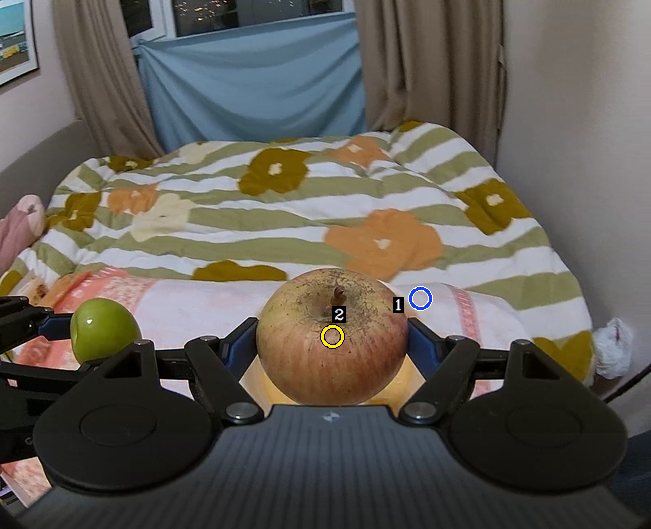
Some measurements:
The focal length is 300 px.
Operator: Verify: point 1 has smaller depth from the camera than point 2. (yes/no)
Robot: No
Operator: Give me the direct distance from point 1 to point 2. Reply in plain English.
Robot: 27.9 cm
